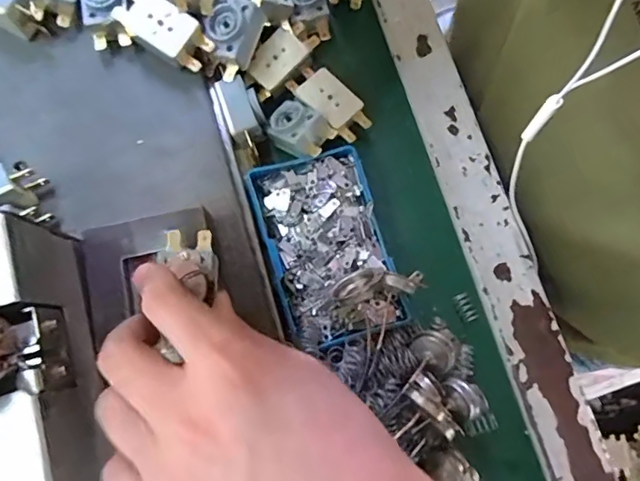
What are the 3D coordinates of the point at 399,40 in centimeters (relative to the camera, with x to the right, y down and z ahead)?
(5.6, -14.0, 34.9)

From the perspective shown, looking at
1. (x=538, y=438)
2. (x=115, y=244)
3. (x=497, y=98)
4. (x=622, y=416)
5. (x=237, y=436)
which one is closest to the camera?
(x=237, y=436)

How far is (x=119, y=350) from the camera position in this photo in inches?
7.60

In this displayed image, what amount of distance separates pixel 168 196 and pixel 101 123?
6.3 cm

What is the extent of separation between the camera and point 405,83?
0.342 meters

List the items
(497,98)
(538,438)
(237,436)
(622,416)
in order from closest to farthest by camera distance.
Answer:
(237,436) < (538,438) < (497,98) < (622,416)

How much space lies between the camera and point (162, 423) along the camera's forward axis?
0.587 feet

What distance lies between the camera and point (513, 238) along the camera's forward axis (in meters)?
0.322

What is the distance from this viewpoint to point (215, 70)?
31.5 cm

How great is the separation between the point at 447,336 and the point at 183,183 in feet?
0.588

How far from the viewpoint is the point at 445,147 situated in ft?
1.100

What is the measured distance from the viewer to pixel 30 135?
301 millimetres

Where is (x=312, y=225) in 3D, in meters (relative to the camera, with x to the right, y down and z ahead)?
(-0.004, -0.009, 0.304)

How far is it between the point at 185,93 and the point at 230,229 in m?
0.090

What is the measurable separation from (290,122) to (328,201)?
5.6 centimetres

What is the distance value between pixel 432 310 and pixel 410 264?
0.032 meters

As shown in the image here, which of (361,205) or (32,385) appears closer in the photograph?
(32,385)

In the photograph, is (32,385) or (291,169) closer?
(32,385)

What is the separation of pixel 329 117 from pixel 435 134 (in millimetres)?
76

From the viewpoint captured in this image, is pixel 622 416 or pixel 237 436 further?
pixel 622 416

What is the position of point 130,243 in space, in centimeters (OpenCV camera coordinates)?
(-10.1, 0.1, 26.5)

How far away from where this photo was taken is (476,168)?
0.331 m

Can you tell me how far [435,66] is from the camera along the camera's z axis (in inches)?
13.61
